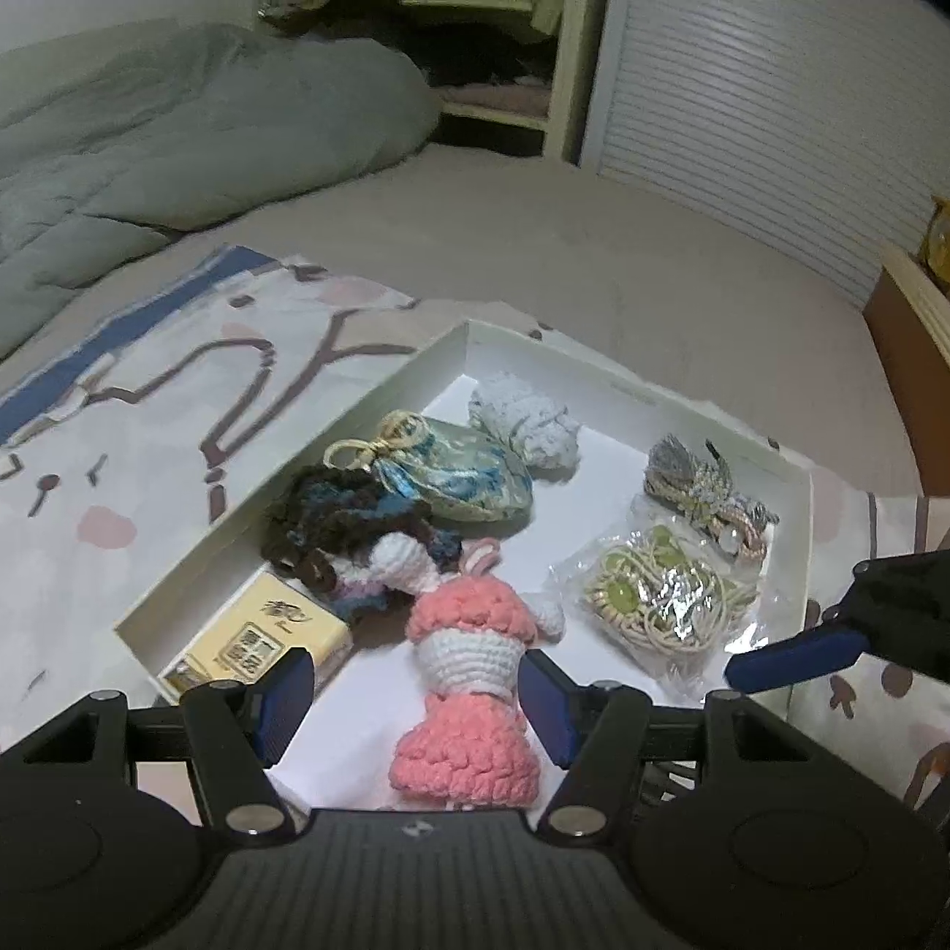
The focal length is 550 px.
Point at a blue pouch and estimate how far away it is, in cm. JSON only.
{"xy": [460, 476], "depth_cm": 27.9}
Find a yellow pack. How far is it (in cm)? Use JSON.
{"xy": [261, 646], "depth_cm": 23.4}
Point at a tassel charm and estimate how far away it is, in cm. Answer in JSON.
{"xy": [706, 485], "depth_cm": 29.8}
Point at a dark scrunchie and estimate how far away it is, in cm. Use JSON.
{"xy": [343, 523], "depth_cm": 24.8}
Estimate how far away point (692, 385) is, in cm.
45.5
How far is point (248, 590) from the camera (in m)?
0.25
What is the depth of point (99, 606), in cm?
26.9
